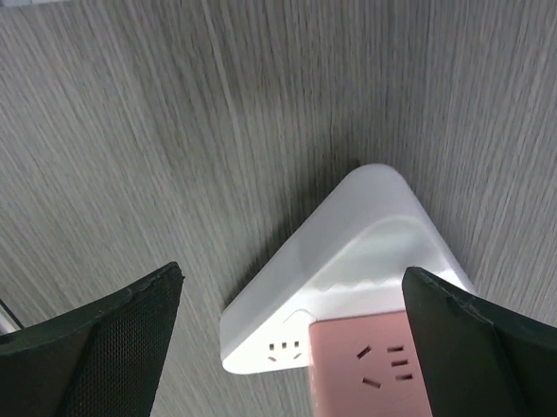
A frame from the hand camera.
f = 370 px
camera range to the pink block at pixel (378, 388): 0.152 m
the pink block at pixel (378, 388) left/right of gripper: Right
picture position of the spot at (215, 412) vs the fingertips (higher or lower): Lower
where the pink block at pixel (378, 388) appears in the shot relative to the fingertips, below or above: Below
